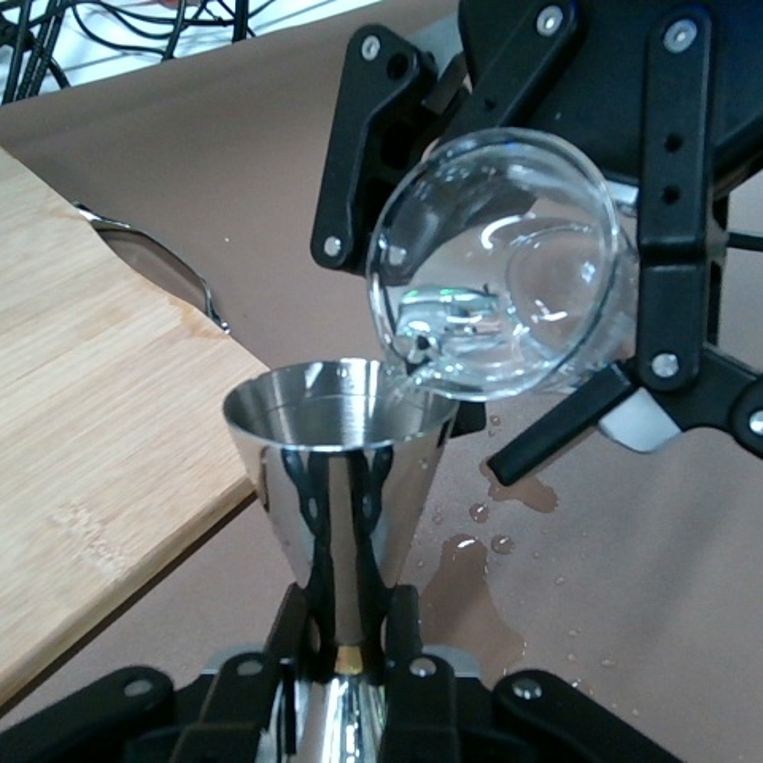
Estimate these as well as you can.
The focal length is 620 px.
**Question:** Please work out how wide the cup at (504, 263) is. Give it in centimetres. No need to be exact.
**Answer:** 5

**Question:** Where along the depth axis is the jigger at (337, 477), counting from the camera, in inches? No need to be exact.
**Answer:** 4

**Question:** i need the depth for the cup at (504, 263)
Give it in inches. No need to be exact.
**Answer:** 5

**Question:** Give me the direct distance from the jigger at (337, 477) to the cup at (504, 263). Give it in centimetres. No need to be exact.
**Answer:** 5

